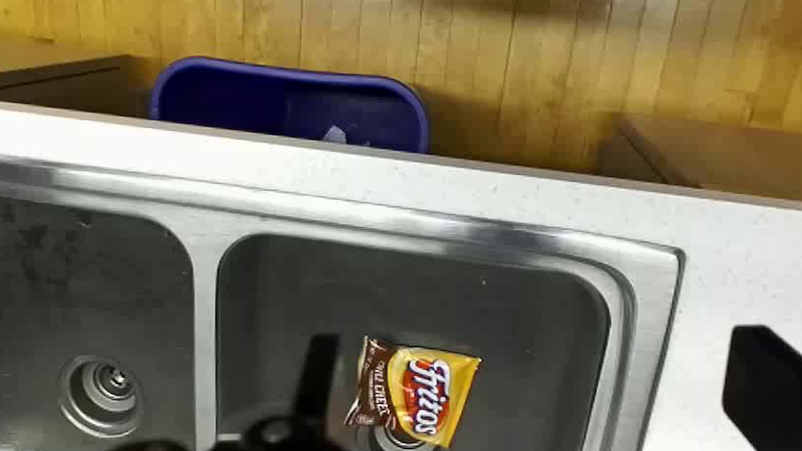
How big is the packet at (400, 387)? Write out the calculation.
True size: about 12.4 cm
Endpoints: (358, 378), (464, 403)
Size in pixels = sqrt((464 - 358)^2 + (403 - 378)^2) = 109 px
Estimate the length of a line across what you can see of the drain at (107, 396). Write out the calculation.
True size: about 9.1 cm
Endpoints: (61, 396), (137, 396)
Size in pixels = 137 - 61 = 76 px
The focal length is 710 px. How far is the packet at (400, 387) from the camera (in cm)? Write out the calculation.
Depth = focal length * true size / size in pixels = 710 * 12.4 / 109 = 80.8 cm
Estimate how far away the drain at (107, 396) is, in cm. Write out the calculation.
Depth = focal length * true size / size in pixels = 710 * 9.1 / 76 = 85.0 cm
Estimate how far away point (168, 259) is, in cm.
79.8
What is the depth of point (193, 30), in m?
1.444
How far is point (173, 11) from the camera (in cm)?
143.4
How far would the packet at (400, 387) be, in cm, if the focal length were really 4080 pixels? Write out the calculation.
Depth = focal length * true size / size in pixels = 4080 * 12.4 / 109 = 464.1 cm
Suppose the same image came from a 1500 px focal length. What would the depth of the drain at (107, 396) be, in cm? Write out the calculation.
Depth = focal length * true size / size in pixels = 1500 * 9.1 / 76 = 179.6 cm
